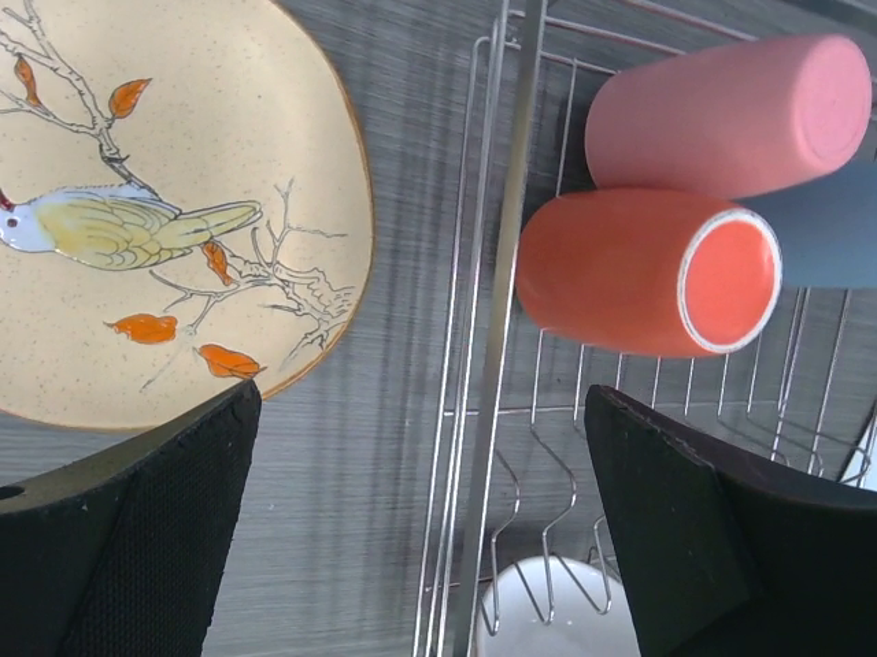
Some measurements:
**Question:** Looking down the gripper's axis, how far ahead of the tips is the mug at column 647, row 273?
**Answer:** 0.069 m

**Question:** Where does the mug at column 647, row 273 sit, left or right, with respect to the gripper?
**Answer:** right

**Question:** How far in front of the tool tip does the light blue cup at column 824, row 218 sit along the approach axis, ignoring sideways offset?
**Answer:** 0.143 m

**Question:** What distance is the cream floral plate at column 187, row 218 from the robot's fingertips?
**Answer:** 0.162 m

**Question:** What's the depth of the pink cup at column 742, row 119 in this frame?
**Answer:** 0.218 m

